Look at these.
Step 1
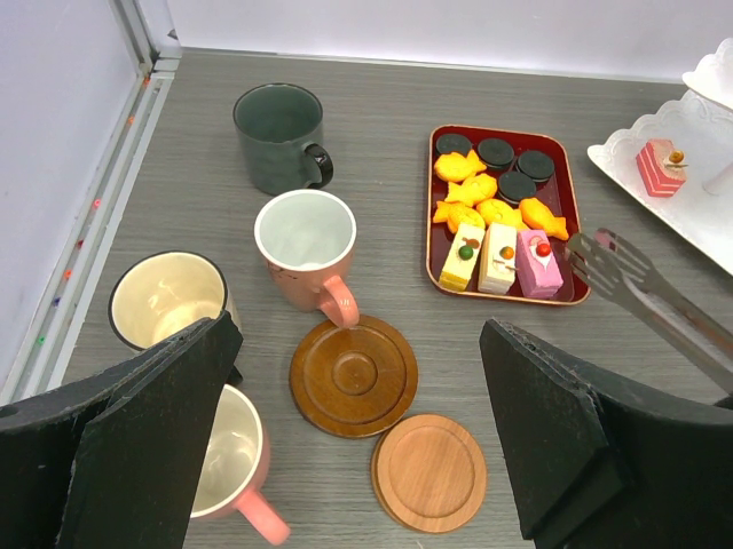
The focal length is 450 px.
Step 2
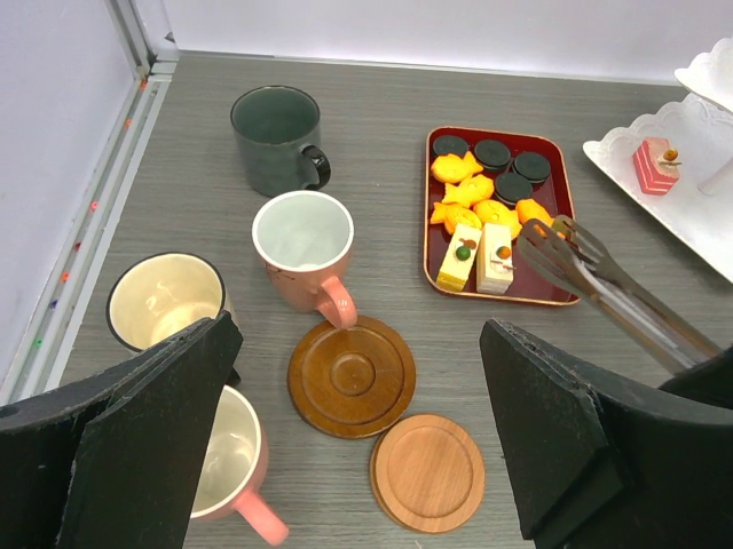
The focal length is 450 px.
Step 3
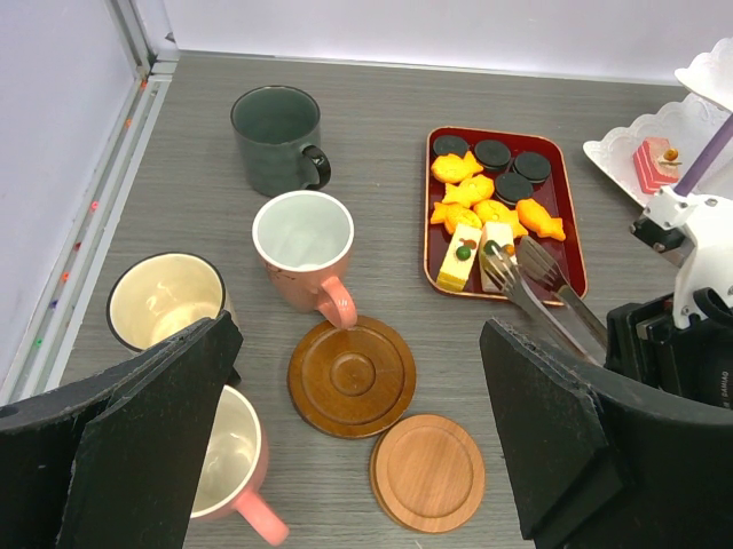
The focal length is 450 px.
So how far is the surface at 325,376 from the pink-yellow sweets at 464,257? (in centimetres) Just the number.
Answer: 17
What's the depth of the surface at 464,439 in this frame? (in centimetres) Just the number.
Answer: 37
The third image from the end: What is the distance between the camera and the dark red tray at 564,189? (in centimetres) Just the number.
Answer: 52
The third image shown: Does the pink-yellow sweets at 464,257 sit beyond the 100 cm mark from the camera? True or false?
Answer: false
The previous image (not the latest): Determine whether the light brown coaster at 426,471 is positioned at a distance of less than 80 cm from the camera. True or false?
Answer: true
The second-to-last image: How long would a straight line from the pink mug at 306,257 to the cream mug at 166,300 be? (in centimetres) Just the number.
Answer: 13
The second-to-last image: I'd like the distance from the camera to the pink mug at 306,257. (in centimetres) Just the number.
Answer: 44
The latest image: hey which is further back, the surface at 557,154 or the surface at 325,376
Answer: surface at 557,154
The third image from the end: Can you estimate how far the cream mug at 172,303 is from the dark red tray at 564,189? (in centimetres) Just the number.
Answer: 44
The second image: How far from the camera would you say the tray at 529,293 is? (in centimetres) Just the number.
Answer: 46
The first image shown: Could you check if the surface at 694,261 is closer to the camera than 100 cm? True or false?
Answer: true
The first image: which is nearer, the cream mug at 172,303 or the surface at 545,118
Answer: cream mug at 172,303
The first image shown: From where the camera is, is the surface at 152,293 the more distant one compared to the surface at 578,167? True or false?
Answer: false
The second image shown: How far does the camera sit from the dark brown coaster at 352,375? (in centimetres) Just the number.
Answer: 39
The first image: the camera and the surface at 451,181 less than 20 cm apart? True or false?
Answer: false
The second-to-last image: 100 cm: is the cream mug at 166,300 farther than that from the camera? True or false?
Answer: false
